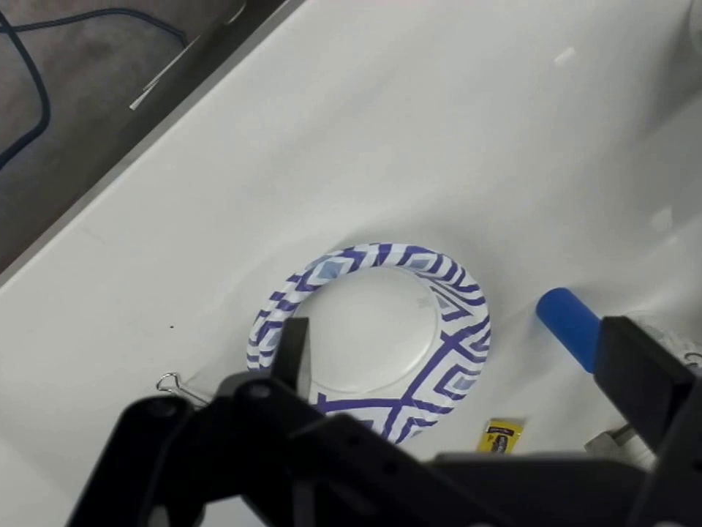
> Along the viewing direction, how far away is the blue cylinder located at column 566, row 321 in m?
0.357
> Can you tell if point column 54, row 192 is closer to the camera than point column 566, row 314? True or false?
false
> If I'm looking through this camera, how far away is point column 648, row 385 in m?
0.132
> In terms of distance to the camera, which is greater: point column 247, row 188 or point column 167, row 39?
point column 167, row 39
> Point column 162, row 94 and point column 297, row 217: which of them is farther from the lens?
point column 162, row 94
